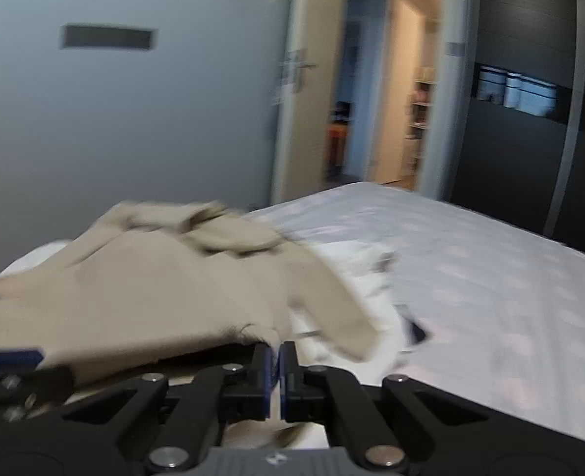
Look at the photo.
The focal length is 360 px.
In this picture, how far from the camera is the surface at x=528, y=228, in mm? 2052 millimeters from the camera.
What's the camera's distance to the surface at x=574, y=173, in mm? It's 1795 millimeters away.
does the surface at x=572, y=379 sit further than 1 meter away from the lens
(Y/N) N.
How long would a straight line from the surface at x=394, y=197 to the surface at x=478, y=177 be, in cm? approx 117.4 centimeters
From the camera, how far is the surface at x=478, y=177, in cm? 219.8 centimeters.
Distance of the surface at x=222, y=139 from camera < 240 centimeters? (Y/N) Y.
